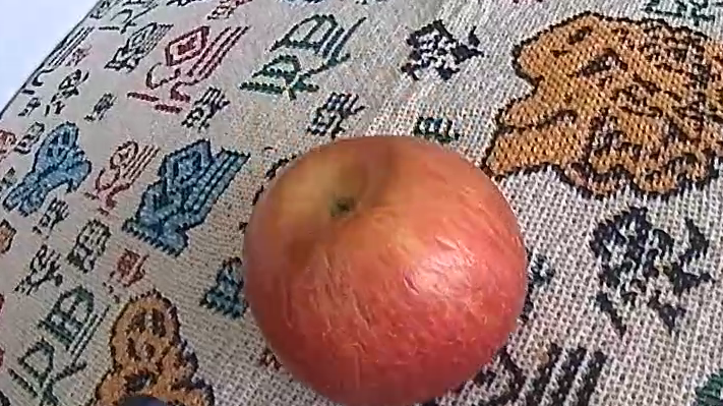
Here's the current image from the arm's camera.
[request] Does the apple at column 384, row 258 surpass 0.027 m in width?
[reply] Yes.
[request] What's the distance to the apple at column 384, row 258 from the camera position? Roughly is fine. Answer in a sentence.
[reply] From where the picture was taken, the apple at column 384, row 258 is about 0.12 m away.
